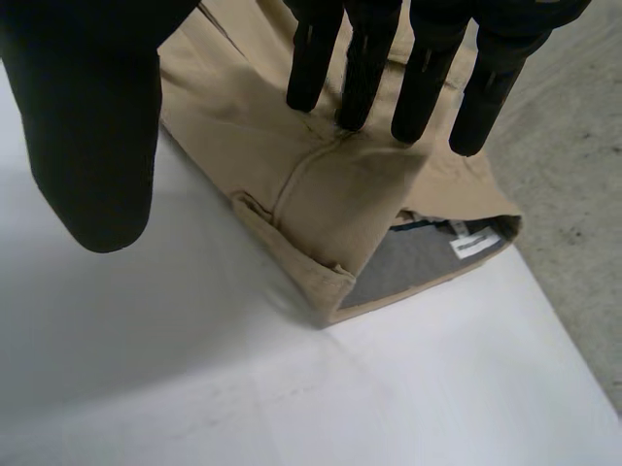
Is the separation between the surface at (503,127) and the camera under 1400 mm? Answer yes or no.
Yes
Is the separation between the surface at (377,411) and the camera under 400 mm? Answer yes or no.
Yes
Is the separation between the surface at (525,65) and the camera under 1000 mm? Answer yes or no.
Yes
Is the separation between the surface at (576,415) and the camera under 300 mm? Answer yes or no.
No
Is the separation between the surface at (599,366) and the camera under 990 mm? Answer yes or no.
Yes
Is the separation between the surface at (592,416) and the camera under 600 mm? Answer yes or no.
Yes
